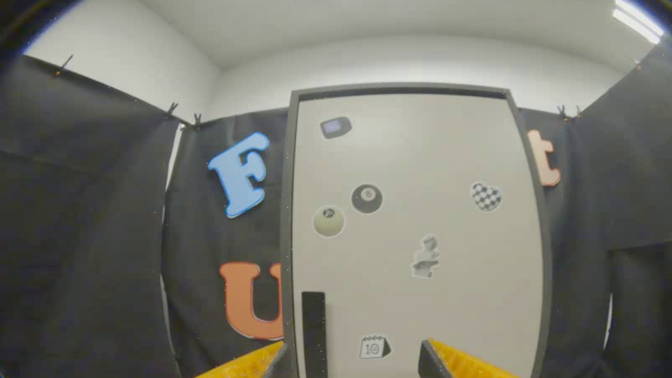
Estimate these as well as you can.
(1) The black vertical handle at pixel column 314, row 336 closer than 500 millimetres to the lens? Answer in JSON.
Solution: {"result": true}
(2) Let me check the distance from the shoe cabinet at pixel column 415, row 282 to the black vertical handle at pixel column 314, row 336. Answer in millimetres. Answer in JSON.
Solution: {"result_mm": 172}
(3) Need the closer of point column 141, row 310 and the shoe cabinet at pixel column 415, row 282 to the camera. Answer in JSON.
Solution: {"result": "shoe cabinet at pixel column 415, row 282"}
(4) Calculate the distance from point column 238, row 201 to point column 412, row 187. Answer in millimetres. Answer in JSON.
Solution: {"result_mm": 848}
